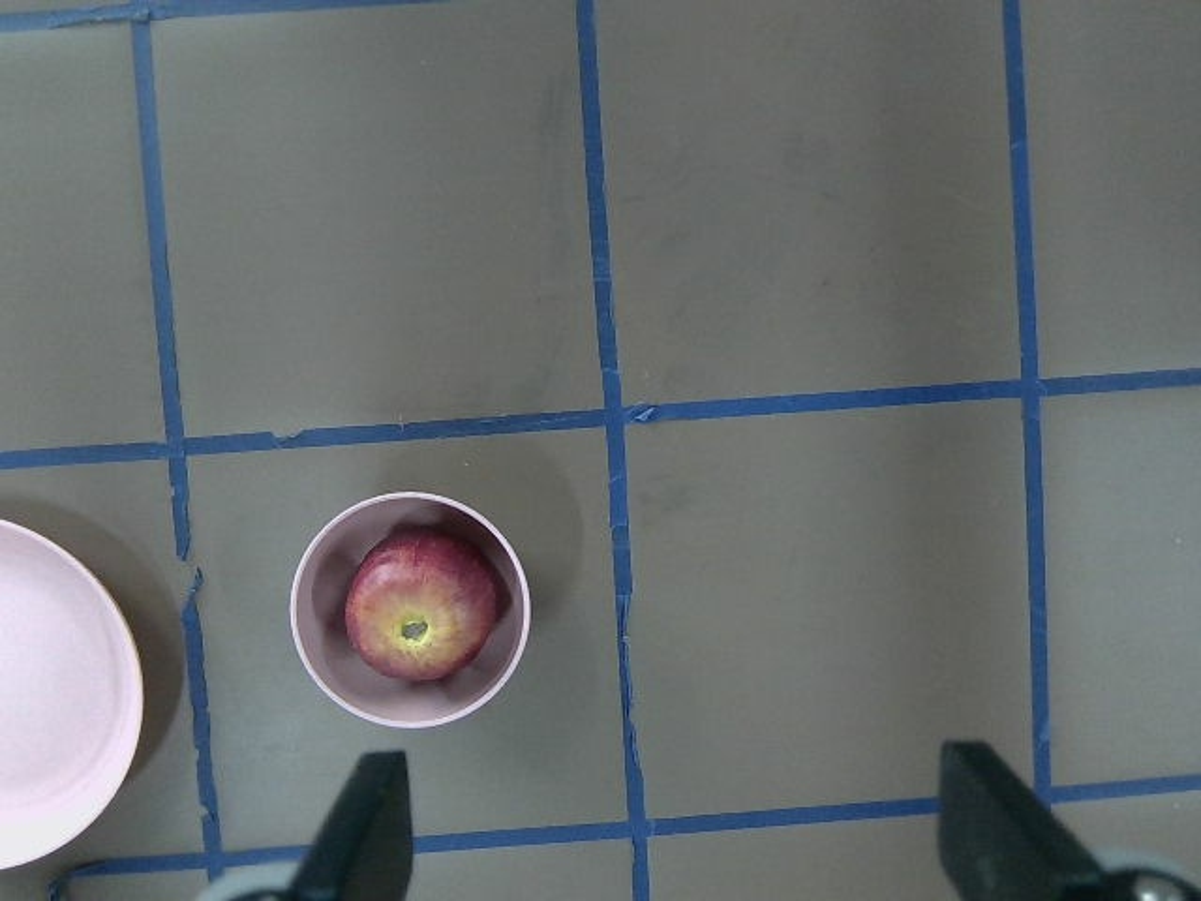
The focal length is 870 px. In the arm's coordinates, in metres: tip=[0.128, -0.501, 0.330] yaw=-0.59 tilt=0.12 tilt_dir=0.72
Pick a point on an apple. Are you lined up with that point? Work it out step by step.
Apple: at (423, 599)
Going straight down, the gripper lands at: (614, 561)
Gap right in the image ≈ -0.095 m
Gap up in the image ≈ -0.009 m
Image right, in the arm's axes = (cos(yaw), sin(yaw)) = (cos(-0.59), sin(-0.59)) = (0.831, -0.556)
Image up, in the arm's axes = (-sin(yaw), cos(yaw)) = (0.556, 0.831)
Move = gap right × image right + gap up × image up = -0.095 × (0.831, -0.556) + (-0.009) × (0.556, 0.831) = (-0.084, 0.045) m
Goal = tip + move = (0.128, -0.501) + (-0.084, 0.045) = (0.044, -0.456) m
Length of the move = √((-0.084)² + 0.045²) = 0.095 m
Lined up (within 0.02 m)? 0.095 ≥ 0.02, so no
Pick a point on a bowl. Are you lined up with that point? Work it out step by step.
Bowl: at (389, 702)
Going straight down, the gripper lands at: (614, 561)
Gap right in the image ≈ -0.119 m
Gap up in the image ≈ -0.067 m
Image right, in the arm's axes = (cos(yaw), sin(yaw)) = (cos(-0.59), sin(-0.59)) = (0.831, -0.556)
Image up, in the arm's axes = (-sin(yaw), cos(yaw)) = (0.556, 0.831)
Move = gap right × image right + gap up × image up = -0.119 × (0.831, -0.556) + (-0.067) × (0.556, 0.831) = (-0.136, 0.010) m
Goal = tip + move = (0.128, -0.501) + (-0.136, 0.010) = (-0.008, -0.491) m
Length of the move = √((-0.136)² + 0.010²) = 0.136 m
Lined up (within 0.02 m)? 0.136 ≥ 0.02, so no
